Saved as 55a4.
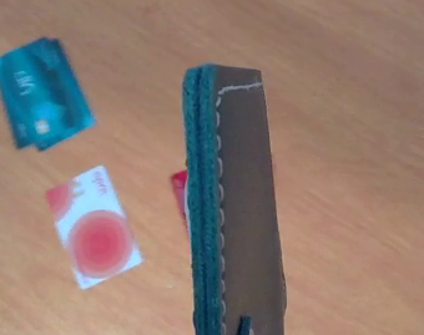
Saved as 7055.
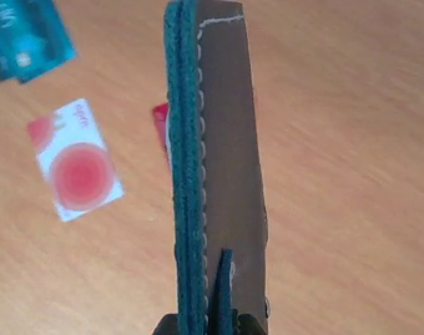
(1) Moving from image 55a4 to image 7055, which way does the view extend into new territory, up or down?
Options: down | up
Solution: down
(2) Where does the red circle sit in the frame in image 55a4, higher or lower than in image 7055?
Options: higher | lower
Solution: lower
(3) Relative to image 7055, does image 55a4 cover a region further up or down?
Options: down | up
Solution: up
